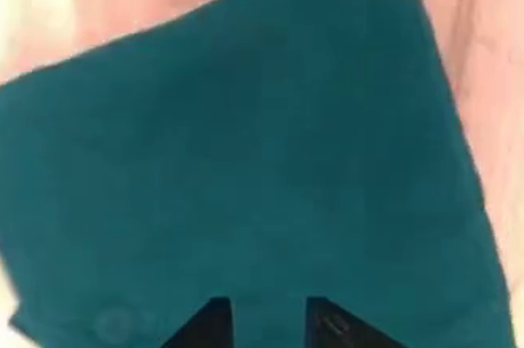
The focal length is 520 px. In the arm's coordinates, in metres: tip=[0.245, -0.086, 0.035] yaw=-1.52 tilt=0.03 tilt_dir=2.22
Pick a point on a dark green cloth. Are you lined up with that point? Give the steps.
Dark green cloth: pixel (227, 219)
Spot straight below the gripper: (256, 258)
Offset right in the picture ≈ -0.007 m
Offset up in the picture ≈ 0.011 m
Picture right, in the arm's axes = (cos(yaw), sin(yaw)) = (cos(-1.52), sin(-1.52)) = (0.051, -0.999)
Picture up, in the arm's axes = (-sin(yaw), cos(yaw)) = (0.999, 0.051)
Move = offset right * picture right + offset up * picture up = -0.007 * (0.051, -0.999) + 0.011 * (0.999, 0.051) = (0.011, 0.008) m
New position = tip + move = (0.245, -0.086) + (0.011, 0.008) = (0.256, -0.078) m
Length of the move = sqrt(0.011^2 + 0.008^2) = 0.014 m
Lined up (within 0.02 m)? 0.014 < 0.02, so yes
